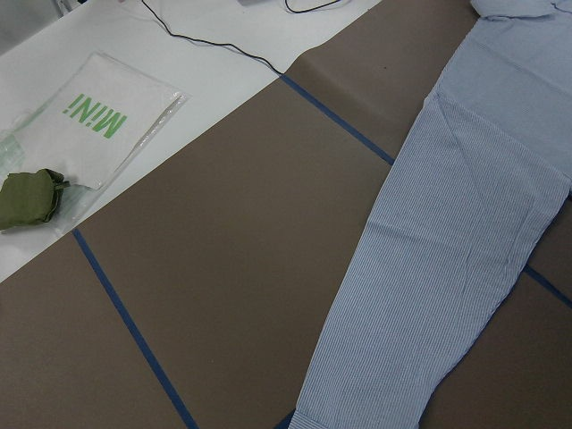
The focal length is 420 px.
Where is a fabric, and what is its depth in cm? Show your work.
Pixel: (477, 183)
Edges: (379, 195), (522, 267)
Size in pixels = √((522 − 379)² + (267 − 195)²) = 160 px
Real size ≈ 18.5 cm
Distance from the camera = focal length × real size / size in pixels = 420 × 18.5 / 160 = 48.6 cm
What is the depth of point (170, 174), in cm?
62.5
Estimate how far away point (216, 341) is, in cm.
49.7
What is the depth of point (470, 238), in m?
0.501
